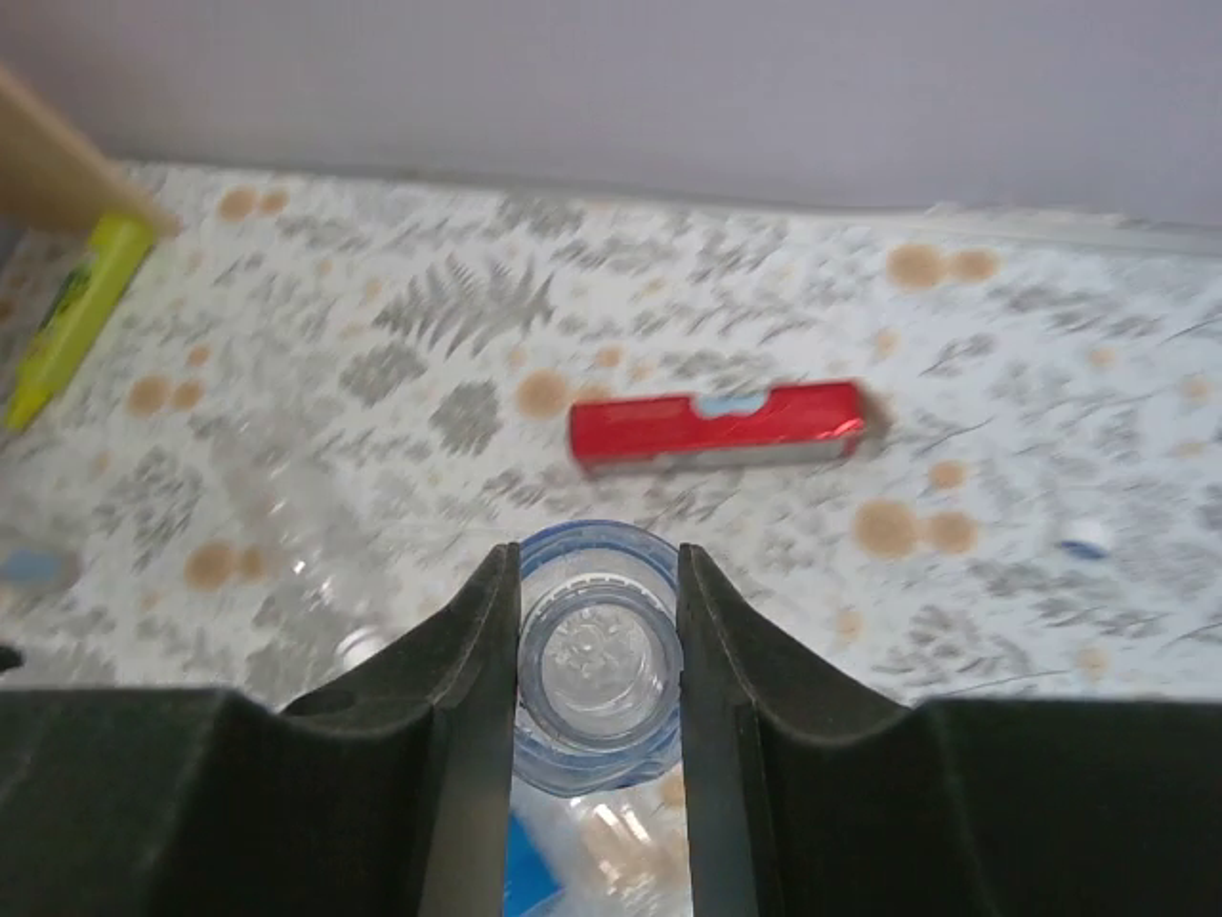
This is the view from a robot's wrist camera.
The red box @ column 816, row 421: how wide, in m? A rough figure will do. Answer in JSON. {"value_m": 0.04}
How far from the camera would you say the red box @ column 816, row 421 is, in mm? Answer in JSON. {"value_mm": 469}
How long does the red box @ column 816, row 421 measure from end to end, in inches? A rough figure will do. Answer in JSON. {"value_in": 9}
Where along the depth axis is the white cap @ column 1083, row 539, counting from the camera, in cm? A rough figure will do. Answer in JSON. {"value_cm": 46}
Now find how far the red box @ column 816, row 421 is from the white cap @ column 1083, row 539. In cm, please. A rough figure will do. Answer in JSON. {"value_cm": 18}
